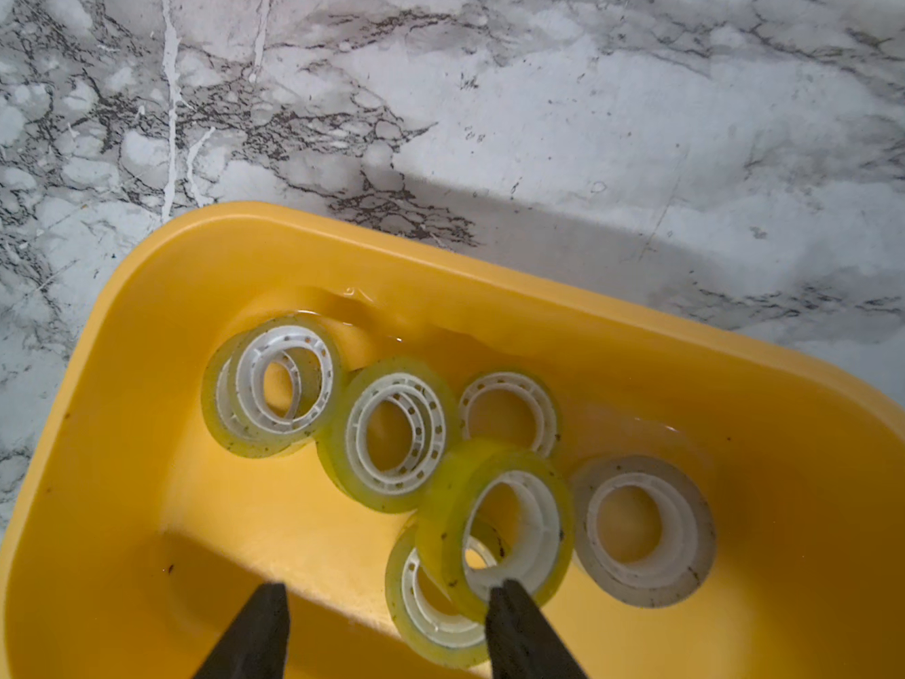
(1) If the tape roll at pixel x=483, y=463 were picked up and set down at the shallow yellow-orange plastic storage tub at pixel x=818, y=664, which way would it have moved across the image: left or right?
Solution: right
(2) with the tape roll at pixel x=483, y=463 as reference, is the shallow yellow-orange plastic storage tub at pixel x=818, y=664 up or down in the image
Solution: down
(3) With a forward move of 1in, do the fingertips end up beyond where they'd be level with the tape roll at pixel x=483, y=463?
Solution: no
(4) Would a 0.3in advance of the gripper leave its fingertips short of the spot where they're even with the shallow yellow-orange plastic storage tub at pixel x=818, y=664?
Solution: yes
